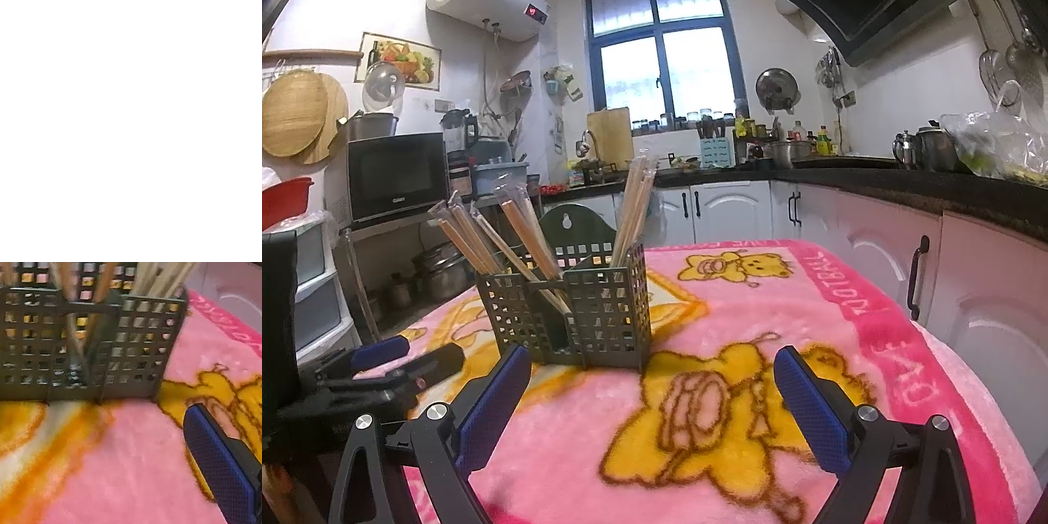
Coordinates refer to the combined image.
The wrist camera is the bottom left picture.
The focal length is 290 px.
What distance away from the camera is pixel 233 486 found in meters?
0.082

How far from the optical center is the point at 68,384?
0.839ft

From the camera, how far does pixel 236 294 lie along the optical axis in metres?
0.677

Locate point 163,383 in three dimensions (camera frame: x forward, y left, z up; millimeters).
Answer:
(326, -37, 10)

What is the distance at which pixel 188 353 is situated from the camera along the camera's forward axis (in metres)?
0.402

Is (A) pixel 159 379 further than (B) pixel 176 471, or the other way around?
(A) pixel 159 379

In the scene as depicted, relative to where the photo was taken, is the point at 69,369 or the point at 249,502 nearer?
the point at 249,502

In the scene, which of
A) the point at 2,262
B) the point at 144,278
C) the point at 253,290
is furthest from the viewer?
the point at 253,290

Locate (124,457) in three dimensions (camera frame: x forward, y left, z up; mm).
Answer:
(226, 4, -51)

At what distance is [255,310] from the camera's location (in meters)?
0.624

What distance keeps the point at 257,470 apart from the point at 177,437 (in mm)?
179

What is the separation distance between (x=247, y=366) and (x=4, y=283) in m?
0.348

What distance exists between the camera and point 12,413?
23.0 centimetres

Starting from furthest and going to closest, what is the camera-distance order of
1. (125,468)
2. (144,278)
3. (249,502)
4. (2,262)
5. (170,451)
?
(144,278), (170,451), (125,468), (2,262), (249,502)

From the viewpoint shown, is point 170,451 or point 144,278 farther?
point 144,278

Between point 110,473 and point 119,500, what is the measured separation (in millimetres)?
24

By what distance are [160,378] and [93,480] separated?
0.127m

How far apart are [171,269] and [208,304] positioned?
0.447 metres

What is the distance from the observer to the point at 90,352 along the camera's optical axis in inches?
9.82

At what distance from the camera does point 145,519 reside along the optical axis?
185 mm

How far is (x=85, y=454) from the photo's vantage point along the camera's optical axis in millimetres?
218

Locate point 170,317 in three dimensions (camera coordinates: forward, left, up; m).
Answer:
(0.247, -0.035, 0.064)

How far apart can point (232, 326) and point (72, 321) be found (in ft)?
1.384
